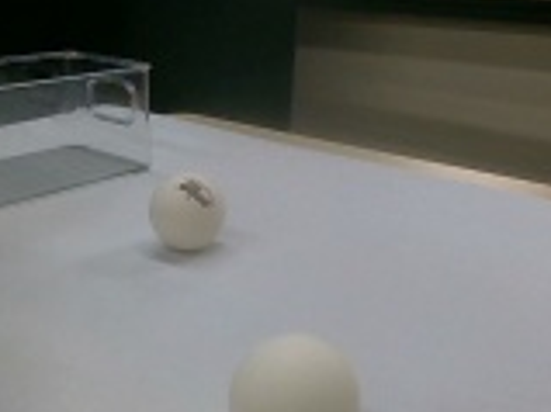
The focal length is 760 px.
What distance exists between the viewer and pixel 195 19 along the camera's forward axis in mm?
1233

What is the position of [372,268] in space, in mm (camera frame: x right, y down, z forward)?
(48, 31, 374)

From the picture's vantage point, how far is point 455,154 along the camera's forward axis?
68.18 inches

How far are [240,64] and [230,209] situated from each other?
0.902m

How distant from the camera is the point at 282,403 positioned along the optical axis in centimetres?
20.8

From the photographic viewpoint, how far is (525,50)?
1594 millimetres

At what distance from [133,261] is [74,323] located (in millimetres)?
71

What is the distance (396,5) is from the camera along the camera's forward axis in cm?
176.2

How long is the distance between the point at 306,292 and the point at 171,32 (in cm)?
92.3

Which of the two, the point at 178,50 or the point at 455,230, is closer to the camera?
the point at 455,230

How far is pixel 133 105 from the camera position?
1.673ft

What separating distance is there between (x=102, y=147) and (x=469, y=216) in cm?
23.9

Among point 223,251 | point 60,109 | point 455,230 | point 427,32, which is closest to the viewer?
point 223,251

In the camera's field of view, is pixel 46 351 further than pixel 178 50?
No

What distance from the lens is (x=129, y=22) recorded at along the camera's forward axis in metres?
1.135

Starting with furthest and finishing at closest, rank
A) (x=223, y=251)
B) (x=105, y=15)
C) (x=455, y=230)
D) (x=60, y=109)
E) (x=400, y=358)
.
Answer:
1. (x=105, y=15)
2. (x=60, y=109)
3. (x=455, y=230)
4. (x=223, y=251)
5. (x=400, y=358)

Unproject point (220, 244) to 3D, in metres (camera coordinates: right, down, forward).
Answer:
(-0.030, 0.021, 0.402)

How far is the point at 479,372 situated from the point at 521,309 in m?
0.061

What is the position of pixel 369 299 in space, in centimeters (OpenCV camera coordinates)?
(4.2, 4.3, 34.0)

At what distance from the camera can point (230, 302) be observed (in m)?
0.335

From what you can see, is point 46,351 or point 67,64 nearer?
point 46,351

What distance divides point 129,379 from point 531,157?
58.46 inches

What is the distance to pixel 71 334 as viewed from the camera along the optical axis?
304mm
